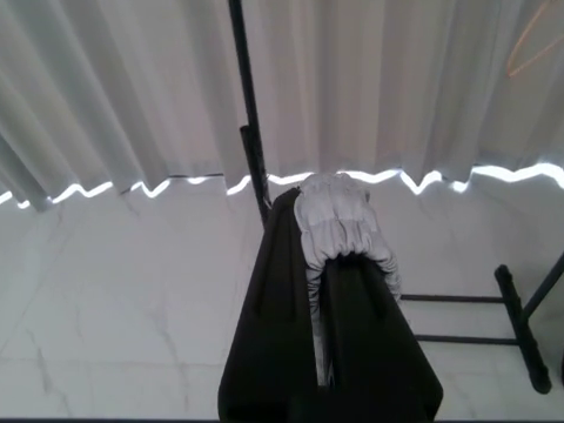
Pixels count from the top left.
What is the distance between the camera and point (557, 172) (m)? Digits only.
1.56
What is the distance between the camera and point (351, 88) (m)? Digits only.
1.39
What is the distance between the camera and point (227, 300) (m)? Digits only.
1.34
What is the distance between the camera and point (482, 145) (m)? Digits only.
1.52
